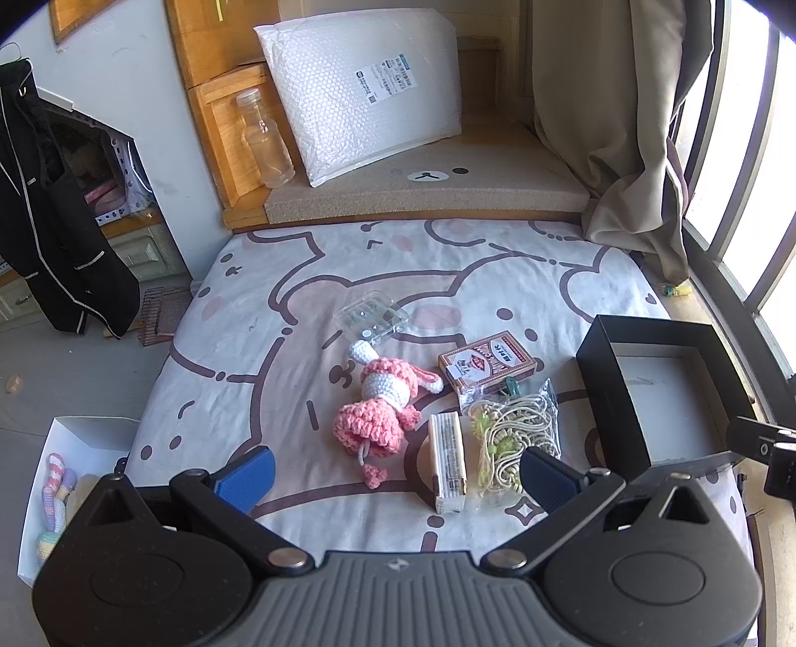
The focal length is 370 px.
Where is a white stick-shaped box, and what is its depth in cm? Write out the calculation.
Position in the image: (448, 461)
Opposite edges: (443, 412), (452, 512)
Apparent span = sqrt((452 - 443)**2 + (512 - 412)**2) = 100 px
Actual span ~ 8.4 cm
Distance = focal length * actual span / apparent span = 370 * 8.4 / 100 = 31.1 cm
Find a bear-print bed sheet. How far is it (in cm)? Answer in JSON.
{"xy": [299, 319], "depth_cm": 46.0}
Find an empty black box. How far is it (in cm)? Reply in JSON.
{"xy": [657, 398], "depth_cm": 36.2}
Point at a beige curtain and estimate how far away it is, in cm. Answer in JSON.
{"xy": [642, 130], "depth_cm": 39.2}
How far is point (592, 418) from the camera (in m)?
0.35
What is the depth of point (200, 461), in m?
0.35
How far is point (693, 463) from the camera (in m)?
0.26
